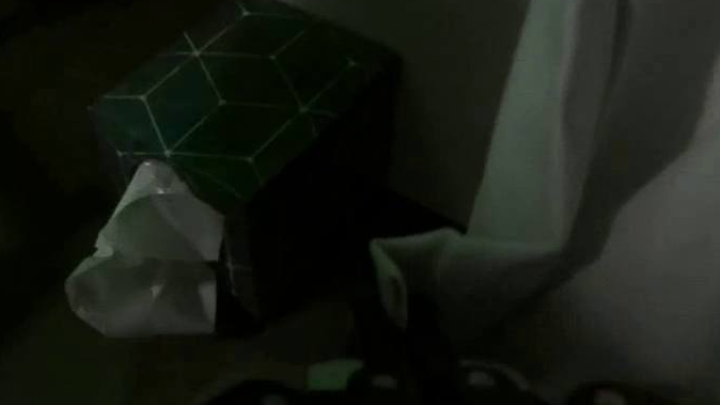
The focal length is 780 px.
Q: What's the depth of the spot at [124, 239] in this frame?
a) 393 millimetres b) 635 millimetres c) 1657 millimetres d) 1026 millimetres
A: a
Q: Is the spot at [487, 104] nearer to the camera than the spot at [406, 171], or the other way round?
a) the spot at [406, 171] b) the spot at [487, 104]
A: b
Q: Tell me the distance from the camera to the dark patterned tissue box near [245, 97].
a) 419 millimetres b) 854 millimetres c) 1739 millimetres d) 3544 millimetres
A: a
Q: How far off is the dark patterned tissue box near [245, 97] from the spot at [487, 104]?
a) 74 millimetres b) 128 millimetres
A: b
